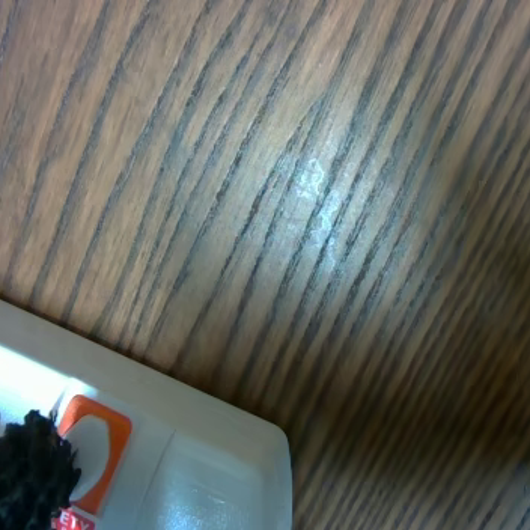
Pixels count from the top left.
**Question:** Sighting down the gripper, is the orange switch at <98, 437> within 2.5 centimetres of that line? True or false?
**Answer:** False.

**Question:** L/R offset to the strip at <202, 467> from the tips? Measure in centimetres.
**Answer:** Left by 2.3 centimetres.

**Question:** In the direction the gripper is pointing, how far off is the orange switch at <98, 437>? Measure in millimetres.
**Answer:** Roughly 7 millimetres.

